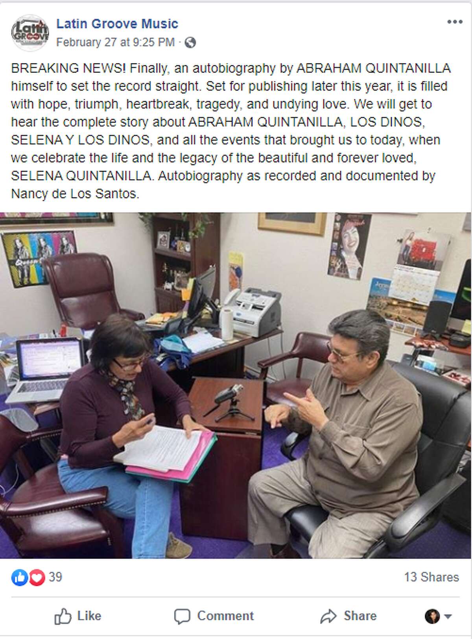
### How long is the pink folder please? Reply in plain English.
Maybe 0.29 m.

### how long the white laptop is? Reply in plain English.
Looks like 0.38 m.

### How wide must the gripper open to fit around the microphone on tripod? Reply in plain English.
I'd say 0.16 m.

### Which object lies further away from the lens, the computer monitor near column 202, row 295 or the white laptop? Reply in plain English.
Looks like the computer monitor.

